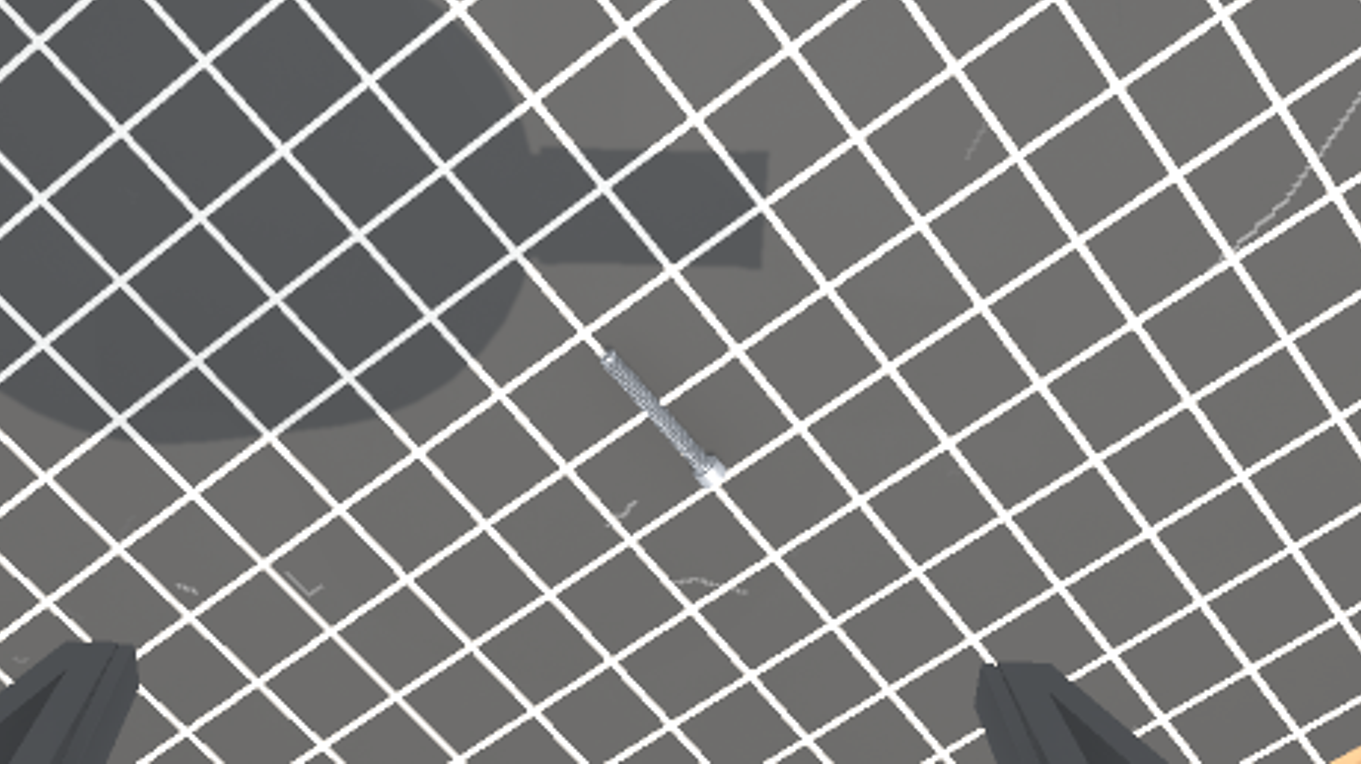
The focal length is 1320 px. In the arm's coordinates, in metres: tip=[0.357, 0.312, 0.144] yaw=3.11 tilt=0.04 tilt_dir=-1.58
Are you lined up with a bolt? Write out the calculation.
Bolt: at (664, 421)
Where the gripper would land: (567, 219)
Gap right in the image ≈ 0.016 m
Gap up in the image ≈ -0.032 m
Image right, in the arm's axes = (cos(yaw), sin(yaw)) = (cos(3.11), sin(3.11)) = (-1.000, 0.032)
Image up, in the arm's axes = (-sin(yaw), cos(yaw)) = (-0.032, -1.000)
Move = gap right × image right + gap up × image up = 0.016 × (-1.000, 0.032) + (-0.032) × (-0.032, -1.000) = (-0.015, 0.033) m
New position = tip + move = (0.357, 0.312) + (-0.015, 0.033) = (0.342, 0.345) m
Length of the move = √((-0.015)² + 0.033²) = 0.036 m
Lined up (within 0.02 m)? 0.036 ≥ 0.02, so no
